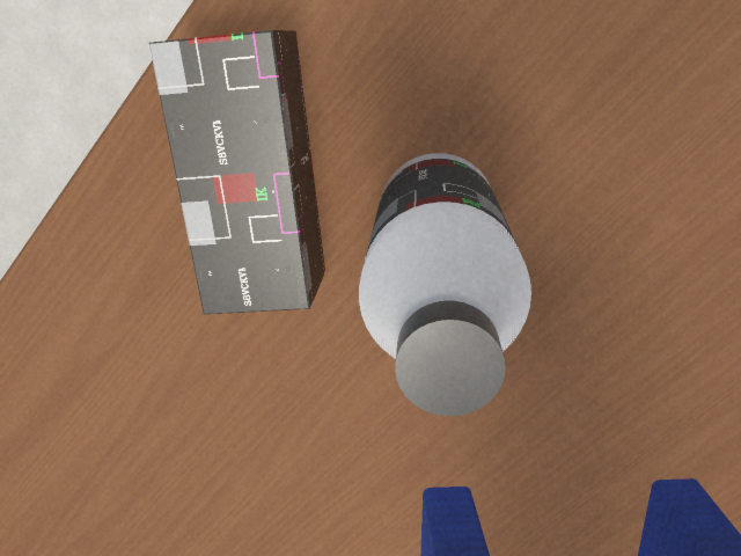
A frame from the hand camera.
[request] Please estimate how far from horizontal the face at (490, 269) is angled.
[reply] 63°.
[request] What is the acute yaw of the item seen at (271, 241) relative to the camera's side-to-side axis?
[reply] 85°.
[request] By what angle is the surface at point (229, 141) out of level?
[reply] 0°.
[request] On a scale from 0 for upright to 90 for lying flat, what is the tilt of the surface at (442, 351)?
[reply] 90°.
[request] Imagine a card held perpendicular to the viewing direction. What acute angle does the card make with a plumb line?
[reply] 68°.
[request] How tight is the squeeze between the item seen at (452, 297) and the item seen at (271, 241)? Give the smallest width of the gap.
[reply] 3 centimeters.
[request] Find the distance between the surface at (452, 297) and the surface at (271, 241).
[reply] 12 centimeters.
